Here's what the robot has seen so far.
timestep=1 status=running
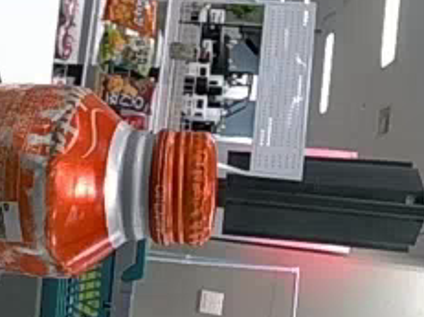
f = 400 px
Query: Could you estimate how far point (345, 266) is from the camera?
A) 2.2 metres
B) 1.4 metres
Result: A
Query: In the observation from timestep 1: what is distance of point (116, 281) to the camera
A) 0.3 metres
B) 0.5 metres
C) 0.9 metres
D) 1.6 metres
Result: B
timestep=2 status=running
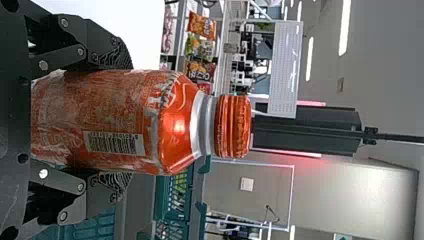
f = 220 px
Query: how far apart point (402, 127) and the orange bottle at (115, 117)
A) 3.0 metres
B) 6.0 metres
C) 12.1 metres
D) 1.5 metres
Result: A
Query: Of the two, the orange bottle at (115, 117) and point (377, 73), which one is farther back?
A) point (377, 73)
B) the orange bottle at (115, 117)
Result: A
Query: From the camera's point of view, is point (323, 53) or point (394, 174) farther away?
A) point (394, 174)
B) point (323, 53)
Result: B
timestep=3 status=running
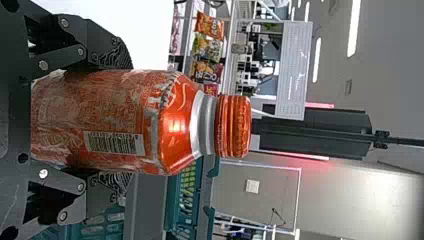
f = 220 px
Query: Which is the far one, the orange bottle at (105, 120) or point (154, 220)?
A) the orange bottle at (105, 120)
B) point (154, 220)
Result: B
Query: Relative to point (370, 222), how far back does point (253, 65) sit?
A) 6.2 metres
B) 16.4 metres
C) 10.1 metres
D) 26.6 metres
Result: A
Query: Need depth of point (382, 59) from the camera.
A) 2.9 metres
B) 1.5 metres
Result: A
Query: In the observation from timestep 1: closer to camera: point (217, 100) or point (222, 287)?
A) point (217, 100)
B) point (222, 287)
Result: B
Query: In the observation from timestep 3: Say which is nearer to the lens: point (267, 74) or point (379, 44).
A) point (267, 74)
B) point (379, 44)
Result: B
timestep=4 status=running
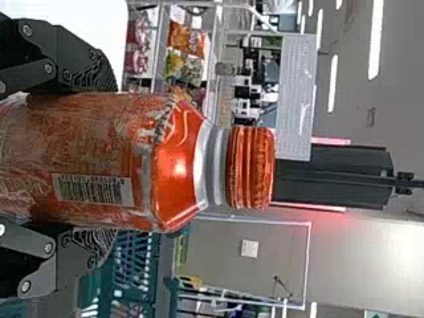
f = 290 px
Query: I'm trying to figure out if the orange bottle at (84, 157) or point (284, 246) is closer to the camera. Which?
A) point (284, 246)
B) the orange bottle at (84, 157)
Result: B
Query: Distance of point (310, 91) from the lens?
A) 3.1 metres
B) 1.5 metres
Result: B
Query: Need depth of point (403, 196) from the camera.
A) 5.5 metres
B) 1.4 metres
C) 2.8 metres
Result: C
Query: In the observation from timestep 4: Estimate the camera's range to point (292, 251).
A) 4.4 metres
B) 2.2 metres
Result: B
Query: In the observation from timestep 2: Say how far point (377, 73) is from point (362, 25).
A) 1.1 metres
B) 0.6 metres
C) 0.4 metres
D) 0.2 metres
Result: A
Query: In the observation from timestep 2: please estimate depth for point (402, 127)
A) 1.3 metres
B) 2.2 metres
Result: B
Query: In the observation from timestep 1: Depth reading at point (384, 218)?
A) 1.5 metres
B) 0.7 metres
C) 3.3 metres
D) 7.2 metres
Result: A
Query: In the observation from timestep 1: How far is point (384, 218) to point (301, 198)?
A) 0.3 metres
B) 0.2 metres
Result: A
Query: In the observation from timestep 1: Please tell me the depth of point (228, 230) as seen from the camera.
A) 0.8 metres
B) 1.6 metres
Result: B
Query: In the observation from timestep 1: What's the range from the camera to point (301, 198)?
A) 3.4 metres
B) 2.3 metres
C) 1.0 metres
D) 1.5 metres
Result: D
